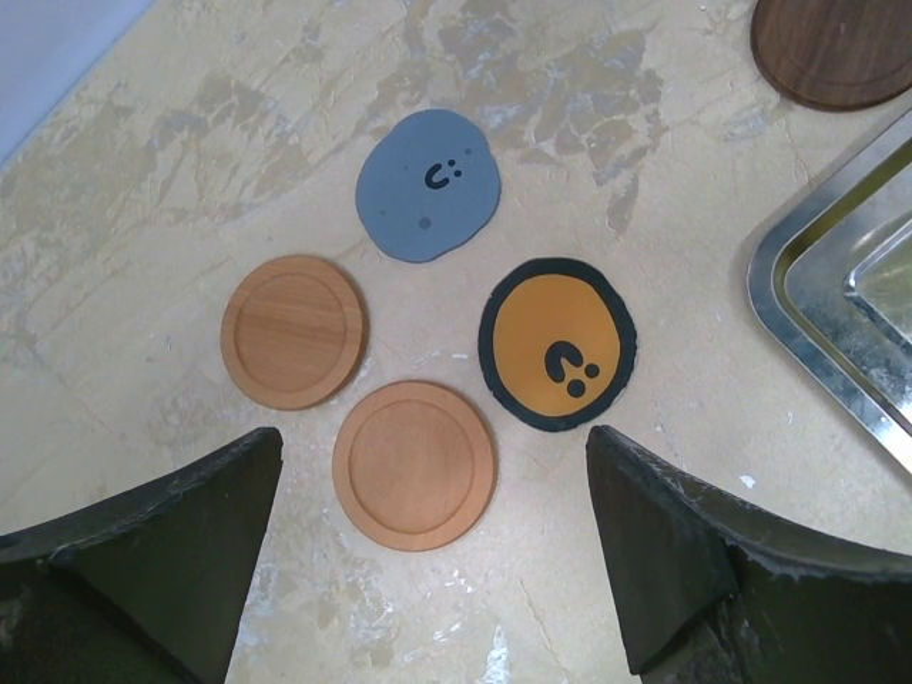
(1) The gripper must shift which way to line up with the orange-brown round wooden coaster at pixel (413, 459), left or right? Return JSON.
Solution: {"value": "left"}
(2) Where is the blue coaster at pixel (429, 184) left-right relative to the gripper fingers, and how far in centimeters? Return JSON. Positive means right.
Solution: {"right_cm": -1.0}
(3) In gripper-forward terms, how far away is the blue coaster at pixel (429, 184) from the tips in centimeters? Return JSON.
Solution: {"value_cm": 20.1}
